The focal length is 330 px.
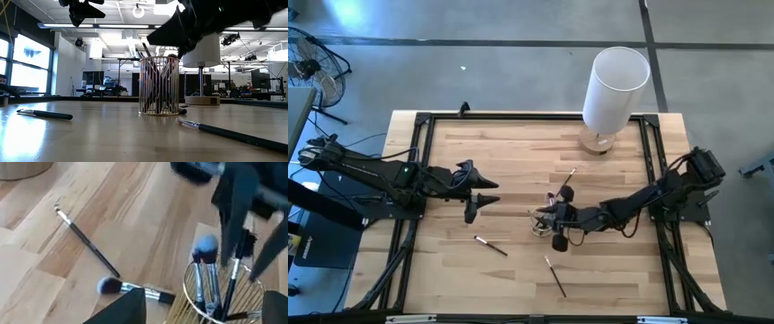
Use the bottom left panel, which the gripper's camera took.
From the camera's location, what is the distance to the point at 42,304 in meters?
0.36

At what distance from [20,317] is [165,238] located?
0.695 ft

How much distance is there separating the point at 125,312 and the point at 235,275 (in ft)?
0.76

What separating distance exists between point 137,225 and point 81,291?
5.38 inches

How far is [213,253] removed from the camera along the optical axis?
29.4 cm

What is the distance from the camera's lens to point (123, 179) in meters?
0.55

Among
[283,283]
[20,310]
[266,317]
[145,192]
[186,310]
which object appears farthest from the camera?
[145,192]

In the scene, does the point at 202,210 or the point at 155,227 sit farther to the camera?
the point at 202,210

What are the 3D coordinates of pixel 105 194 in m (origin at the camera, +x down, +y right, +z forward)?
(-0.073, -0.057, 0.512)

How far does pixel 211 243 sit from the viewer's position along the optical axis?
29.3 centimetres

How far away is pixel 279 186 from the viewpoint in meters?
0.26

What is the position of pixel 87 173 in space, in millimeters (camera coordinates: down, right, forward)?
(-111, -89, 542)

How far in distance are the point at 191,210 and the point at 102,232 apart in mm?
151

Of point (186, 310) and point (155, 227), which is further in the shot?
point (155, 227)

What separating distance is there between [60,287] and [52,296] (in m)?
0.01

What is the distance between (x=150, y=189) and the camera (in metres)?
0.54

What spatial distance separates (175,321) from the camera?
34.0 cm

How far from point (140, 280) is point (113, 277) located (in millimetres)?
35

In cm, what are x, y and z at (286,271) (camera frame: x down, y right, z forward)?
(4.2, 20.9, 45.8)

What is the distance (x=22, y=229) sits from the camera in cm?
43.7

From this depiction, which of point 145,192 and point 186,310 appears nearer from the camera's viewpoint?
point 186,310

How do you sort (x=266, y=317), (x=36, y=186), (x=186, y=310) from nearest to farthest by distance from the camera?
(x=266, y=317), (x=186, y=310), (x=36, y=186)

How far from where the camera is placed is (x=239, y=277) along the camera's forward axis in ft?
1.02
